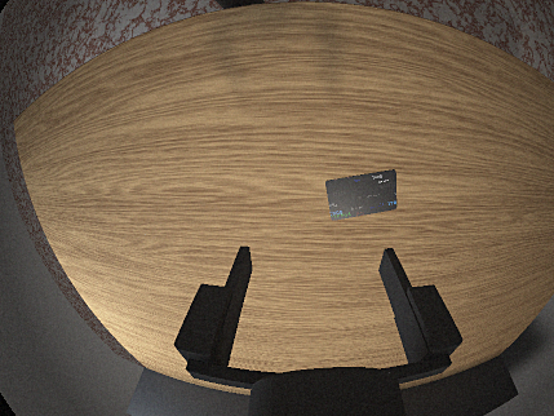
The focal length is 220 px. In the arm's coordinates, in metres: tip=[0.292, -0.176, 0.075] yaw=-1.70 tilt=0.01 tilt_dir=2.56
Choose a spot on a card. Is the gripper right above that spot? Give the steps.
Card: pixel (362, 194)
Where the gripper would land: (312, 183)
Gap right in the picture ≈ 0.060 m
Gap up in the picture ≈ -0.011 m
Picture right, in the arm's axes = (cos(yaw), sin(yaw)) = (cos(-1.70), sin(-1.70)) = (-0.129, -0.992)
Picture up, in the arm's axes = (-sin(yaw), cos(yaw)) = (0.992, -0.129)
Move = gap right × picture right + gap up × picture up = 0.060 × (-0.129, -0.992) + (-0.011) × (0.992, -0.129) = (-0.019, -0.058) m
Goal = tip + move = (0.292, -0.176) + (-0.019, -0.058) = (0.273, -0.234) m
Distance to move = √((-0.019)² + (-0.058)²) = 0.061 m
Lined up (within 0.02 m)? 0.061 ≥ 0.02, so no
